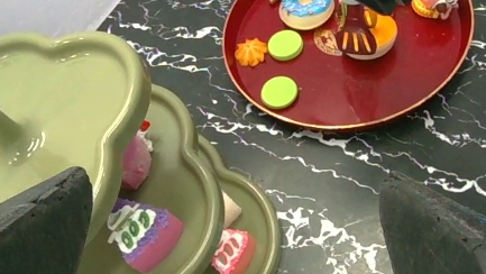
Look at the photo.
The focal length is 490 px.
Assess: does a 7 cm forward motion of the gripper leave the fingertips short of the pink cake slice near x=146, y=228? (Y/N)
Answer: Y
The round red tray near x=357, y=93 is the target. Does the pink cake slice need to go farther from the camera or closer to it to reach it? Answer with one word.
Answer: farther
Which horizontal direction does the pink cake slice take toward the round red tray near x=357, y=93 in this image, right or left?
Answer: right
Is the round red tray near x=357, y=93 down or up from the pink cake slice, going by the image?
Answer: up
